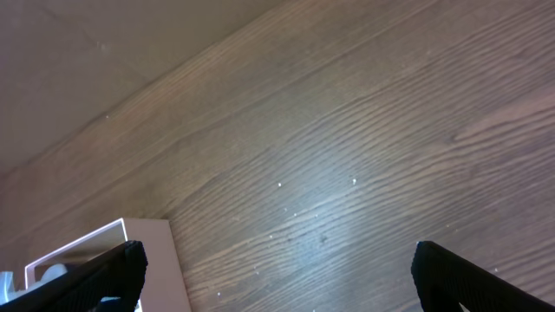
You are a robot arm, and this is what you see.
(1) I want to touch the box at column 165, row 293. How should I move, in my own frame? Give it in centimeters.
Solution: Left by 16.0 centimeters, down by 27.8 centimeters, forward by 21.1 centimeters
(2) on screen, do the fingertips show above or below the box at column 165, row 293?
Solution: Above
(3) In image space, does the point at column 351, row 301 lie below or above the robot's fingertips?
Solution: Below
